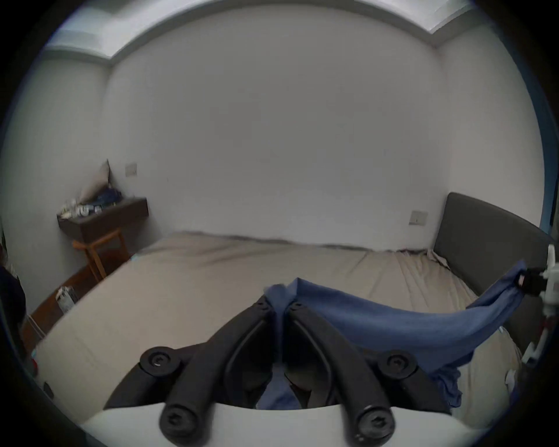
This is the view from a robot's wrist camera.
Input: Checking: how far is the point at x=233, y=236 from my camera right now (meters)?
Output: 1.053 m
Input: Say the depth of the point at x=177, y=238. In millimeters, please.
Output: 938 mm
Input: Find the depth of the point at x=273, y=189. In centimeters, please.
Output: 93.6 cm
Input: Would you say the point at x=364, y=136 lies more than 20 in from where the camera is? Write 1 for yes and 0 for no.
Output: 1
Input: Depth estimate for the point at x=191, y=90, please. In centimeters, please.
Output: 74.9 cm
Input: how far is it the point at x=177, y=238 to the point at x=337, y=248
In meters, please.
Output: 1.019 m
